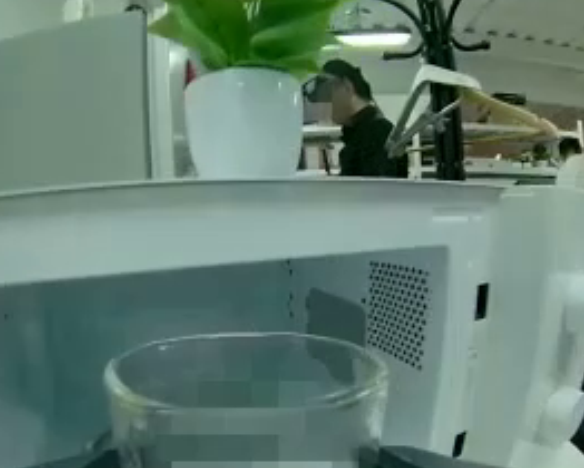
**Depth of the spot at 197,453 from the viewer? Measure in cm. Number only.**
5.0

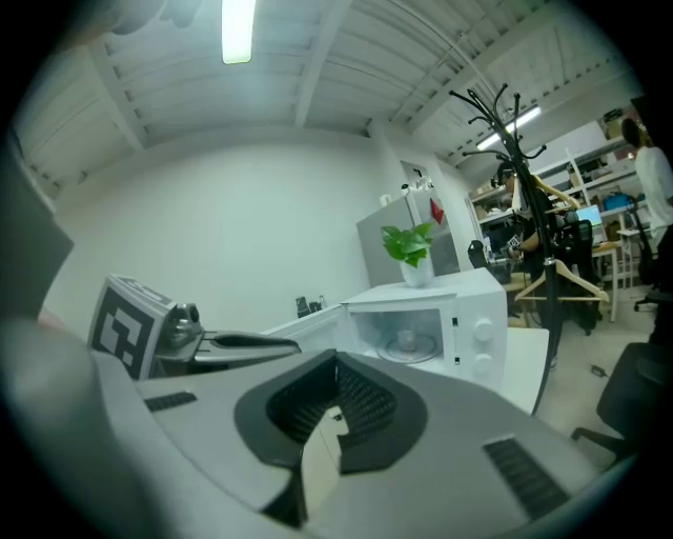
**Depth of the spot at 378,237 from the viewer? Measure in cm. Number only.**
108.7

